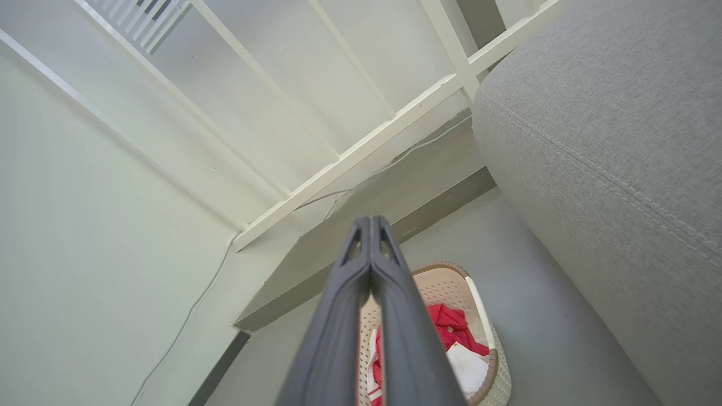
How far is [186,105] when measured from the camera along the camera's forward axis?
674mm

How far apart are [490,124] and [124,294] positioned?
0.97 meters

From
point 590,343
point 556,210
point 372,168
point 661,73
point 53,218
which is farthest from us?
point 372,168

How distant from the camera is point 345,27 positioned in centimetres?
83.8

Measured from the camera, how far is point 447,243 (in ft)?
2.22

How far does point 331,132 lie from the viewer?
1003mm

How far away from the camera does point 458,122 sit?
877 millimetres

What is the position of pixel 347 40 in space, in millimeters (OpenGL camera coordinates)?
(-43, 506, -855)

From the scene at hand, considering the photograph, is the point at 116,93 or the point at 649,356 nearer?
the point at 649,356

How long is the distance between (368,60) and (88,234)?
36.82 inches

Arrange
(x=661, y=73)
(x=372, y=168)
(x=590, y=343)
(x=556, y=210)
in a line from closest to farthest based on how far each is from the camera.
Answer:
1. (x=661, y=73)
2. (x=556, y=210)
3. (x=590, y=343)
4. (x=372, y=168)

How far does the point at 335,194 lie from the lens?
1.13 metres

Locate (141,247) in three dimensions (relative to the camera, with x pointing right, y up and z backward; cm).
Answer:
(-62.1, -12.8, -76.1)

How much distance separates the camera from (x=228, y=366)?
910mm

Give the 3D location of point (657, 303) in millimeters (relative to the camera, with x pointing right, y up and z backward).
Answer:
(197, -67, -173)

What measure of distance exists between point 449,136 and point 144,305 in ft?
3.38

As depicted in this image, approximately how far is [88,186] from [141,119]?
0.22 metres

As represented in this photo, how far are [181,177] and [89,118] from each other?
259mm

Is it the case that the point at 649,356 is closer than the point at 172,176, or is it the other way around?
the point at 649,356

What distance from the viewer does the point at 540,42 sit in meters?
0.35

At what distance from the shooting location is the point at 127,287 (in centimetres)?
74.1

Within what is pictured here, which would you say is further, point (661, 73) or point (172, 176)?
point (172, 176)

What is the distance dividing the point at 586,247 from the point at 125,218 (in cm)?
98.3
